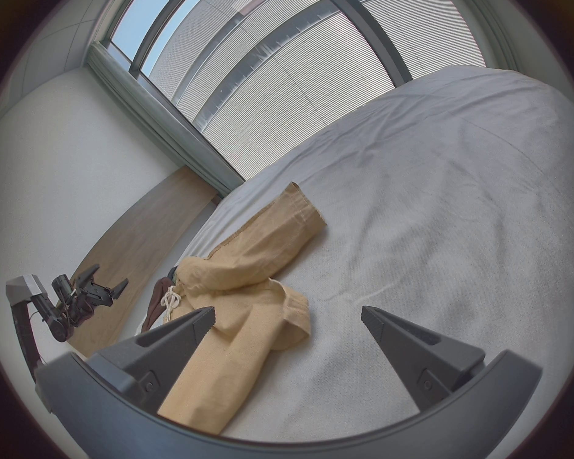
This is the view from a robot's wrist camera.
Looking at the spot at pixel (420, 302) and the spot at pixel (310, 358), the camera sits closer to the spot at pixel (420, 302).
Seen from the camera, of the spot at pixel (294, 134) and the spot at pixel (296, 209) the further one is the spot at pixel (294, 134).
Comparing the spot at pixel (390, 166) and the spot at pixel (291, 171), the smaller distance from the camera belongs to the spot at pixel (390, 166).
